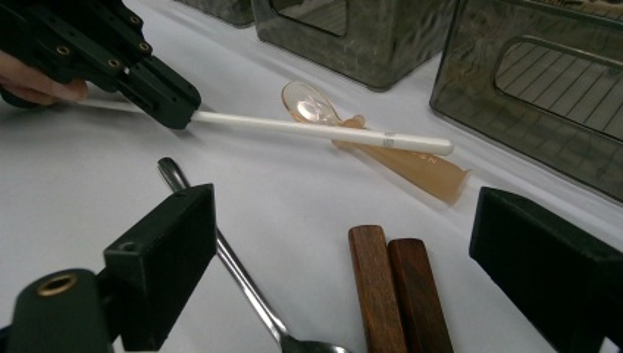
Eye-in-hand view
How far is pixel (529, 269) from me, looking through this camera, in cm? 7.3 cm
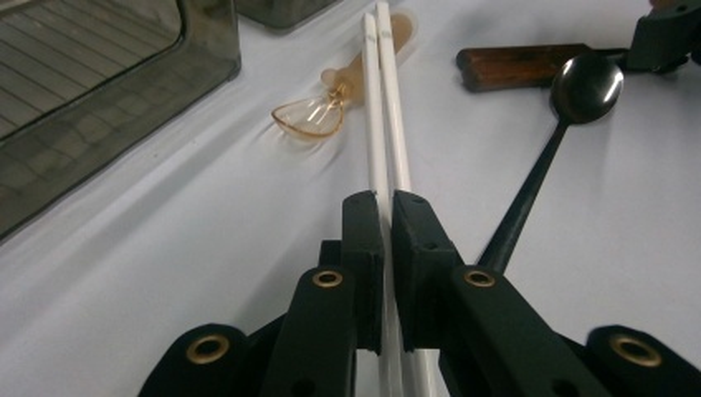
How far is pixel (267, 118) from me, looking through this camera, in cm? 16.7 cm
